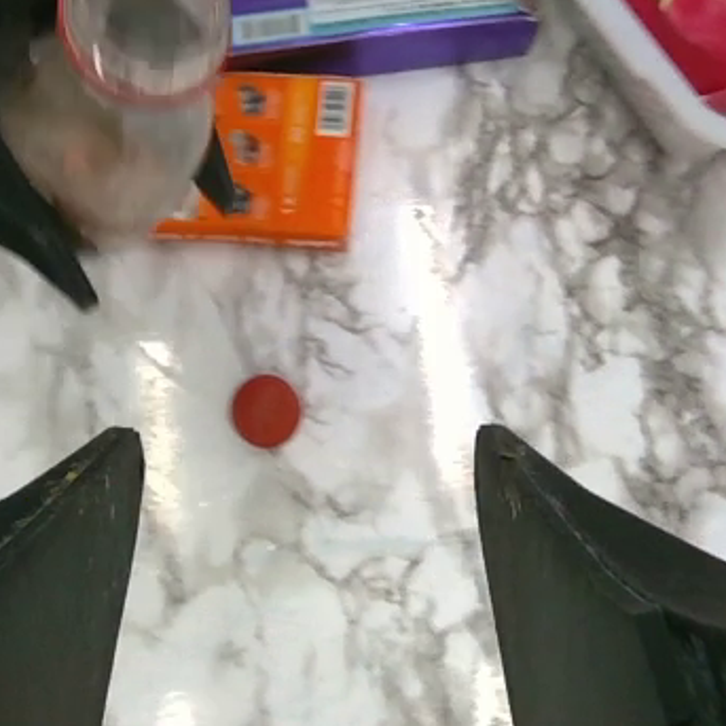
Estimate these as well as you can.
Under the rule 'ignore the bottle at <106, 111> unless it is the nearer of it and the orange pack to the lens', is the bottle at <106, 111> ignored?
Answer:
No
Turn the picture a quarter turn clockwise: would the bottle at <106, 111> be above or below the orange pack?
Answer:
Above
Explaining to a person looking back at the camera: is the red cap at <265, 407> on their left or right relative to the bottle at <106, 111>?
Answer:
Left
